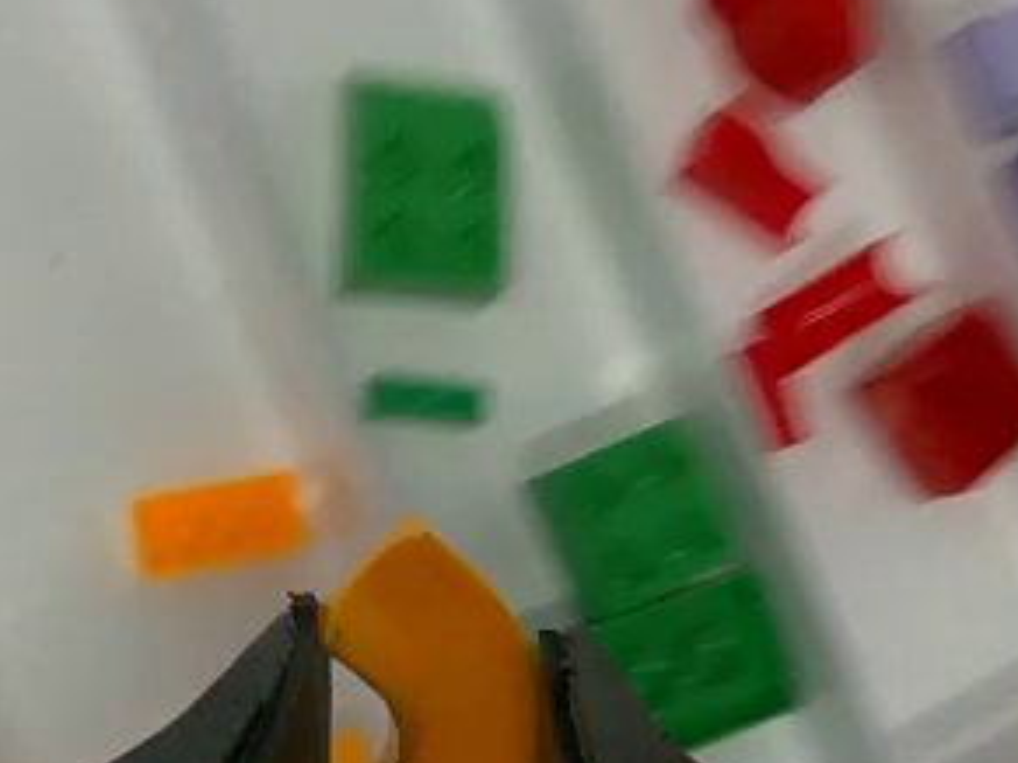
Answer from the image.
<question>To nest the curved orange lego at (442, 722) onto the orange brick at (225, 526), which horizontal direction must the curved orange lego at (442, 722) move as the camera sees it: right or left?</question>
<answer>left</answer>
<question>If two balls were rolled at equal speed straight from the camera, one to the orange brick at (225, 526) and one to the curved orange lego at (442, 722), which object would be hit first, the curved orange lego at (442, 722) or the orange brick at (225, 526)?</question>
<answer>the curved orange lego</answer>
<question>If you set aside whichever of the curved orange lego at (442, 722) and the orange brick at (225, 526) is farther from the camera, is the curved orange lego at (442, 722) what remains?</question>
<answer>yes</answer>
<question>If you packed items into a bag while scanning the picture left to right, would the orange brick at (225, 526) go in after the curved orange lego at (442, 722)?</question>
<answer>no</answer>
<question>If the items were numbered upward starting from the bottom of the picture, which of the curved orange lego at (442, 722) or the orange brick at (225, 526) gets the larger number?</question>
<answer>the orange brick</answer>
